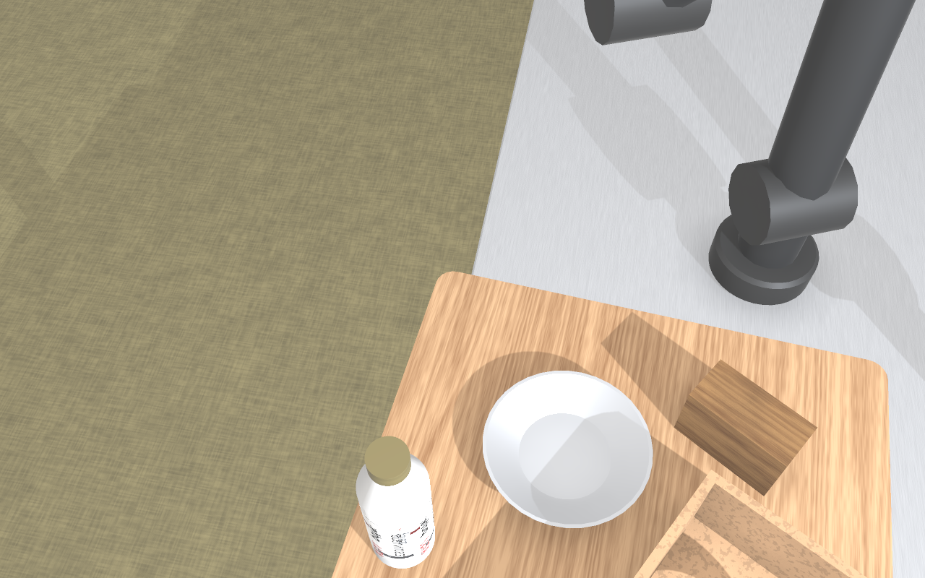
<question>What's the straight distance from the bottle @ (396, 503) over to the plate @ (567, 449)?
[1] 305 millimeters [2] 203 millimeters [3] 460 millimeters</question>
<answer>2</answer>
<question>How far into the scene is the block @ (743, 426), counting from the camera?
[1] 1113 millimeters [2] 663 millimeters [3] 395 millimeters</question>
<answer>2</answer>
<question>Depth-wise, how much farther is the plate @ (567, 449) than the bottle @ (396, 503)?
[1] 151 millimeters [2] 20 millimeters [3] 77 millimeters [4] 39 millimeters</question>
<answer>1</answer>
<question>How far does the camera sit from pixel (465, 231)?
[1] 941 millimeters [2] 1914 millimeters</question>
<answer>2</answer>
